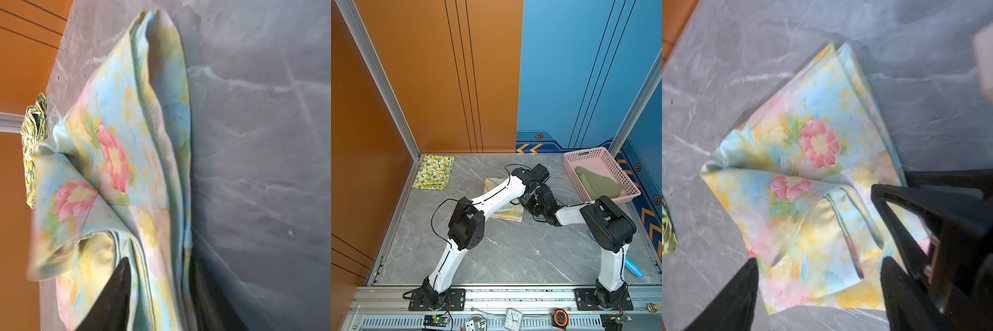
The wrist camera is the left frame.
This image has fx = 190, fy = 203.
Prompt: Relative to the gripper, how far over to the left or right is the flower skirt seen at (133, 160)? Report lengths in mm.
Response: left: 19 millimeters

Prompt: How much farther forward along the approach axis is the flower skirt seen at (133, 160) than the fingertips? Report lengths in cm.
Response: 4.2 centimeters

